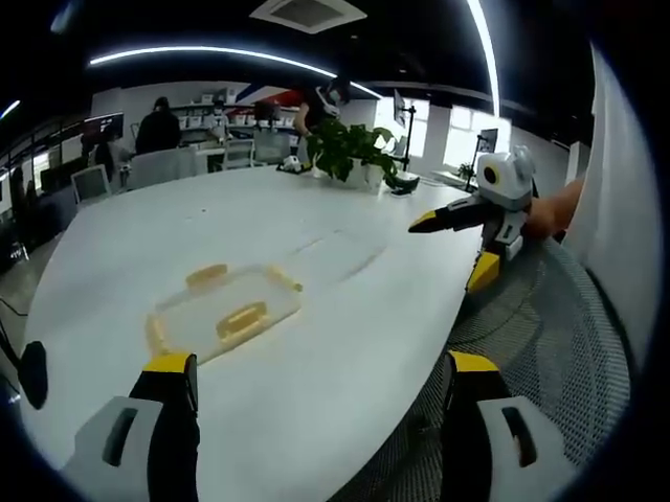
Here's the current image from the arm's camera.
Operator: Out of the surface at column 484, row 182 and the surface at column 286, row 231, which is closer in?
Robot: The surface at column 484, row 182.
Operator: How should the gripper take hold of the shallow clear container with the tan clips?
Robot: It should grasp the container gently by one of its edges or clips and keep it level while lifting.
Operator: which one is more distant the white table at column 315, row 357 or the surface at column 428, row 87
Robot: The surface at column 428, row 87.
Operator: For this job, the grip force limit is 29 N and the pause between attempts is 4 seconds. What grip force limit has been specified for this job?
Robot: The specified grip force limit is 29 N.
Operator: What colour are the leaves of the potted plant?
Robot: The leaves of the plant are green.
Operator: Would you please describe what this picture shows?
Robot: A wide-angle view shows an indoor workspace with a table holding a shallow clear container and a leafy plant, while a hand holds another gripper at the right and people are visible in the background.
